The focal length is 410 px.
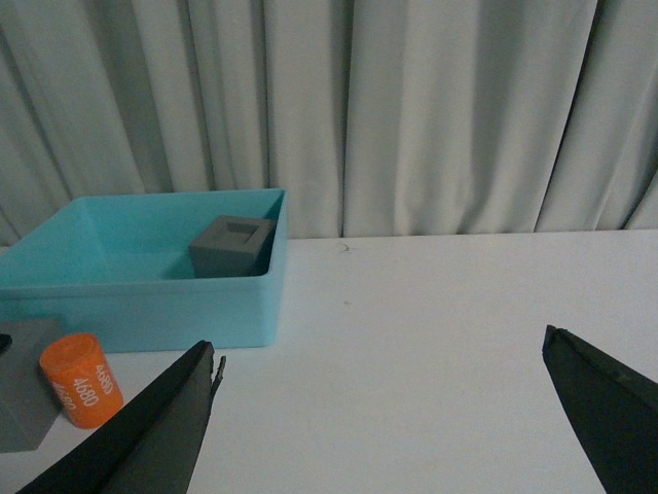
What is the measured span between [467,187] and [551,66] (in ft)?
0.66

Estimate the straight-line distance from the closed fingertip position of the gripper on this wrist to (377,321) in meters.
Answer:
0.42

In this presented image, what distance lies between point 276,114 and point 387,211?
232 mm

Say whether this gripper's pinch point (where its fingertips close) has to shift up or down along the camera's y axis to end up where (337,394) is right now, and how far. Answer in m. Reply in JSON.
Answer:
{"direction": "down", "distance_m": 0.123}

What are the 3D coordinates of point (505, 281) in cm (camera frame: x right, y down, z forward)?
(25.0, 4.2, 57.9)

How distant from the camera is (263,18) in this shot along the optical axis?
50.3 cm

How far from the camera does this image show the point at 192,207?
62.0cm

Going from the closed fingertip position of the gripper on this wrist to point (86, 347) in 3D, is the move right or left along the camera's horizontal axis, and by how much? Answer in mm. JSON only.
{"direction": "left", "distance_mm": 225}

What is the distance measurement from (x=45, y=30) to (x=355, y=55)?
15.28 inches

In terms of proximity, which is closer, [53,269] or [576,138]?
[53,269]

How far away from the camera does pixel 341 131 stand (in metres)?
0.60

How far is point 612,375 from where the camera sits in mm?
79

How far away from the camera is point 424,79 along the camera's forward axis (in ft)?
1.83

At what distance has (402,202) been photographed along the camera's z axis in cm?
66.1

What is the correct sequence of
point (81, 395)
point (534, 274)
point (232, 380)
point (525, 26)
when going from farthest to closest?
point (534, 274)
point (525, 26)
point (232, 380)
point (81, 395)

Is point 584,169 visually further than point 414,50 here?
Yes

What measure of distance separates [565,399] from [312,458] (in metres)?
0.31

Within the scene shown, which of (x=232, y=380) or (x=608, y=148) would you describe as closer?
(x=232, y=380)

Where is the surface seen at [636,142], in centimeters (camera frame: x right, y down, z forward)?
(46.0, -16.4, 60.7)

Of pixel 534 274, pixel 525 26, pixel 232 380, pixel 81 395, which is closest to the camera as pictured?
pixel 81 395

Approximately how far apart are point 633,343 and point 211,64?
2.033 feet

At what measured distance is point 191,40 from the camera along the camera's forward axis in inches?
21.04

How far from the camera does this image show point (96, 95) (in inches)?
21.97

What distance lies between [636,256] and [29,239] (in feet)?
2.80

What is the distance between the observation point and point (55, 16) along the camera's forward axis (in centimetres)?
50.2

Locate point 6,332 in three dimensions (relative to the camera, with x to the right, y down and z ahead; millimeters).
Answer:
(-306, 77, 385)

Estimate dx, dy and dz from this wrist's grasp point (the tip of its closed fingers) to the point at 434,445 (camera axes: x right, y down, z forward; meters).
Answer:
(0.087, 0.151, 0.266)
